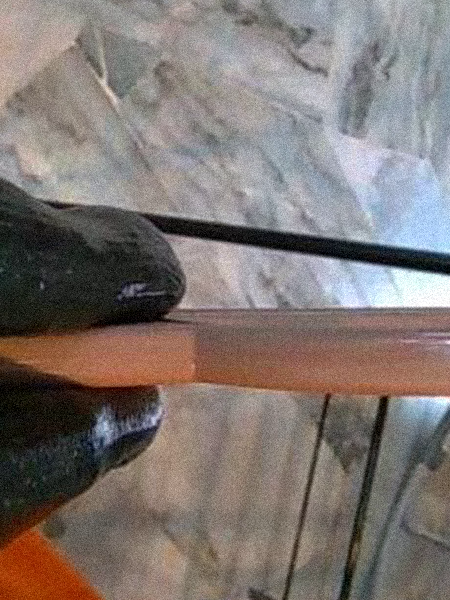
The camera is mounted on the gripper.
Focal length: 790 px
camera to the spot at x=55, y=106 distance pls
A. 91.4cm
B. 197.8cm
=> A.
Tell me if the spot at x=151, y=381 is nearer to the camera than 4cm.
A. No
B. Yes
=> A.
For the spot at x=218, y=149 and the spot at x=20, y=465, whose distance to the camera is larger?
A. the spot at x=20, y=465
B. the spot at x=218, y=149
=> B.
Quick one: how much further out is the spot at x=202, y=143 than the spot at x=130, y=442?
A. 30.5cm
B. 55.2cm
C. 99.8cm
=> C.
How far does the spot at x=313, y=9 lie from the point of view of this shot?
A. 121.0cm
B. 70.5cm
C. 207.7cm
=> A.
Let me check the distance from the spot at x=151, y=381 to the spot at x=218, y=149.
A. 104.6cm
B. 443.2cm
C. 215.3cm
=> A.
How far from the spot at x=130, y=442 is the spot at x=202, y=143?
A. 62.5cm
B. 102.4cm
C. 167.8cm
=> B.
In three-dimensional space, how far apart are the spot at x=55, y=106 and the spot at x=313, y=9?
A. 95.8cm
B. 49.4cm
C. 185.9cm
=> B.
